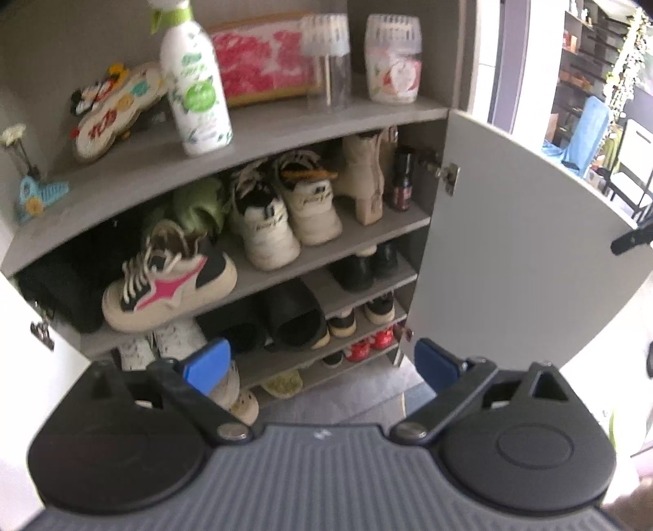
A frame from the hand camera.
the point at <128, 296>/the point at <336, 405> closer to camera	The point at <128, 296>
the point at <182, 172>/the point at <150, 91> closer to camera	The point at <182, 172>
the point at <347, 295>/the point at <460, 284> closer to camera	The point at <460, 284>
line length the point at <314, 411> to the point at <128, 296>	0.790 metres
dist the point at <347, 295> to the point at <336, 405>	0.511 metres
